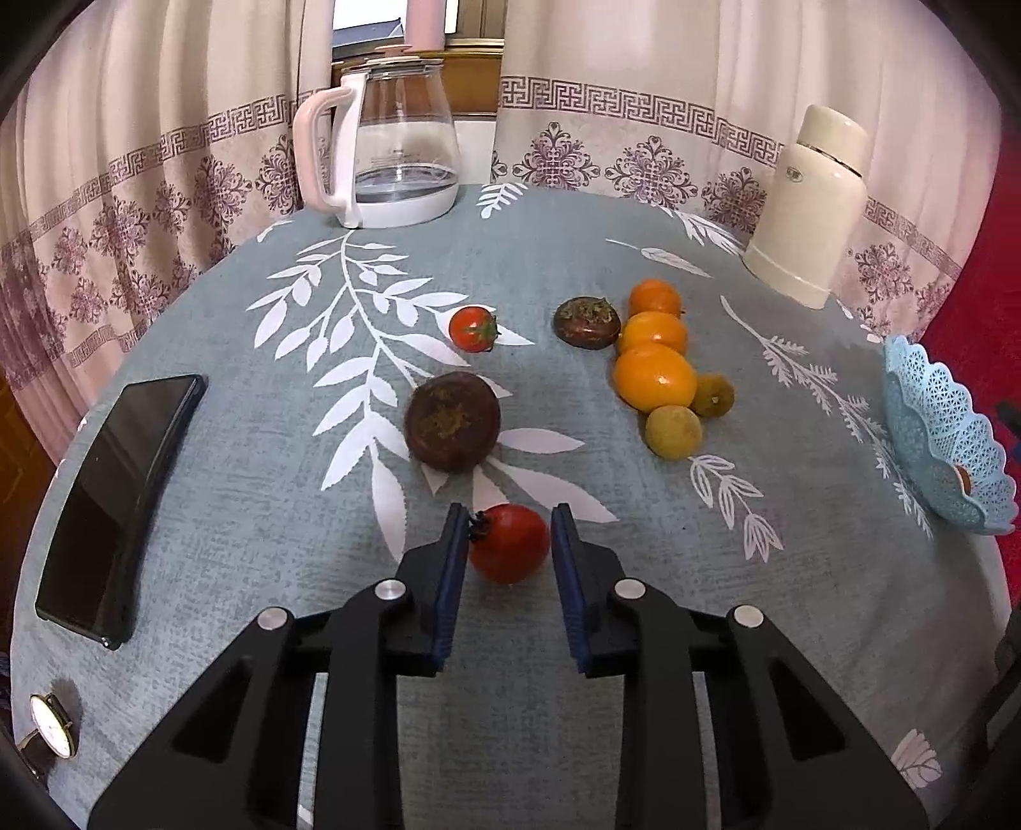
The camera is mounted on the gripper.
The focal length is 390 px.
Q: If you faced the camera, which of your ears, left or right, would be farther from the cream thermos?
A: right
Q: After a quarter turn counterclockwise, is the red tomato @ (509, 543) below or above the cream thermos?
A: below
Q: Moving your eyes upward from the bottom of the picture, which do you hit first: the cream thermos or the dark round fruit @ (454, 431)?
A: the dark round fruit
